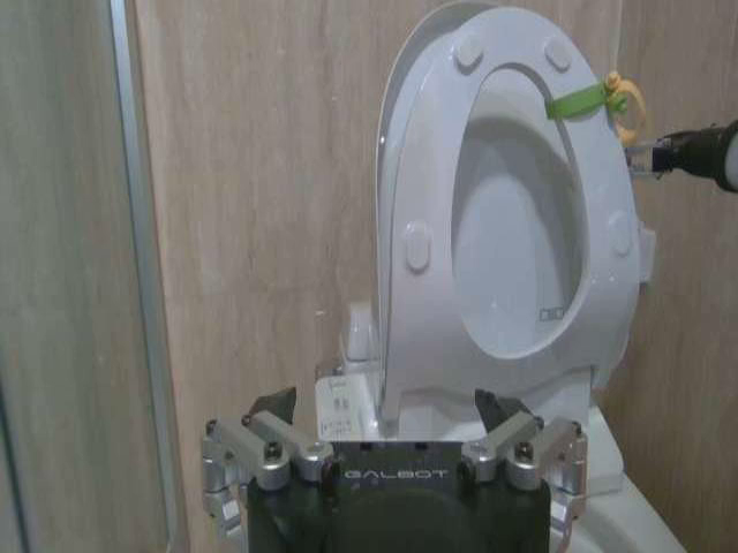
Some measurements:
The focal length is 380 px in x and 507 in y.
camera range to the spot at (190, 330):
33.0 inches
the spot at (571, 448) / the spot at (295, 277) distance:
29.5 inches
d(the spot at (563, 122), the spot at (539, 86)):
2.0 inches
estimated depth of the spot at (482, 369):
21.7 inches
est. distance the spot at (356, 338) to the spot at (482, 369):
10.2 inches
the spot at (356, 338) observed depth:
28.5 inches
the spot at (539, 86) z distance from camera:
20.4 inches
